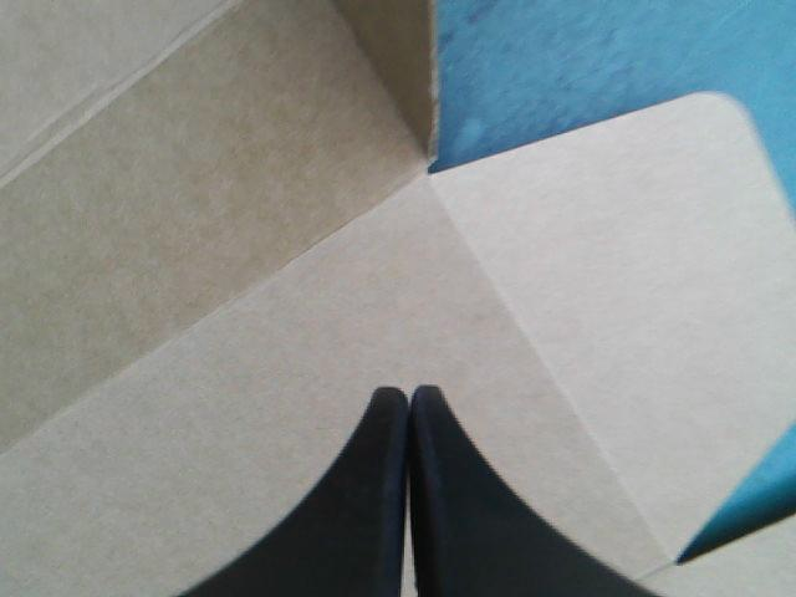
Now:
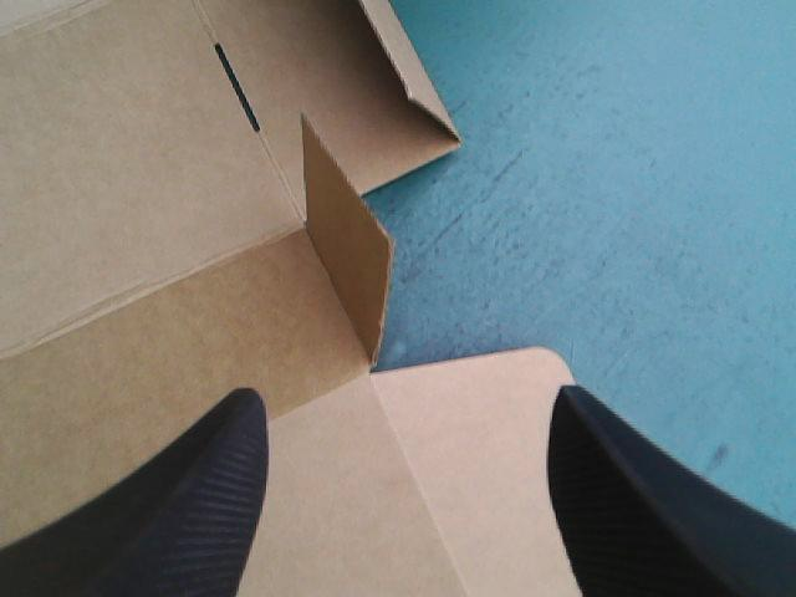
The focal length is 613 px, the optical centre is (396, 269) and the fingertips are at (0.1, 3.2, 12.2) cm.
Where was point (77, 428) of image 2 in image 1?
[59, 294]
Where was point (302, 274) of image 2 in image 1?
[312, 34]
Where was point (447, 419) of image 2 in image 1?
[551, 224]
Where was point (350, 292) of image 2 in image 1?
[382, 49]
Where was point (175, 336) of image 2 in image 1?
[153, 157]
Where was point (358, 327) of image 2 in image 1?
[402, 105]
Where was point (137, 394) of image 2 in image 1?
[120, 242]
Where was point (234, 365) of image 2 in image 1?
[236, 186]
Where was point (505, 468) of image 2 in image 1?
[644, 278]
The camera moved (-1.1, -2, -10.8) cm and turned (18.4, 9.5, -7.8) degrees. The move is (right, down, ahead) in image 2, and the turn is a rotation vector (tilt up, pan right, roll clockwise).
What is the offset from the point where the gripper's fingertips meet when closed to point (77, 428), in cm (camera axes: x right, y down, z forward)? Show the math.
Match in image 1: (59, 294)
Lens distortion: small
Without the rotation = (59, 294) rotated by (-18.4, -9.5, 7.8) degrees = (-130, 452)
Disparity in x = -130 - 77 = -207 px
Pixels from centre = -130 - 396 = -526 px
Depth = (focal length * move right - pixels from centre * move ahead) / disparity = (613 * (-1.1) - (-526) * (-10.8)) / (-207) = (-674.3 - 5680.8) / (-207) = -6355.1 / (-207) = 30.7 cm
Right of the camera ≈ -15.8 cm
Down from the camera ≈ 7.9 cm
Offset = (right, down, depth) - fingertips = (-15.8, 7.9, 30.7) - (0.1, 3.2, 12.2) = (-15.9, 4.7, 18.5) cm
Between the fingers? no
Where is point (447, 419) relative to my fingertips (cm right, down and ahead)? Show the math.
Match in image 1: (551, 224)
Lens distortion: small
Without the rotation = (551, 224) rotated by (-18.4, -9.5, 7.8) degrees = (440, 437)
Disparity in y = 437 - 419 = 18 px
Pixels from centre = 437 - 269 = 168 px
Depth = (focal length * move down - pixels from centre * move ahead) / disparity = (613 * (-2) - 168 * (-10.8)) / 18 = (-1226 - (-1814.4)) / 18 = 588.4 / 18 = 32.7 cm
Right of the camera = (x - centre x) * depth / focal length = (447 - 396) * 32.7 / 613 = 2.7 cm
Down from the camera = (y - centre y) * depth / focal length = (419 - 269) * 32.7 / 613 = 8.0 cm
Offset = (right, down, depth) - fingertips = (2.7, 8.0, 32.7) - (0.1, 3.2, 12.2) = (2.6, 4.8, 20.5) cm
Between the fingers? no
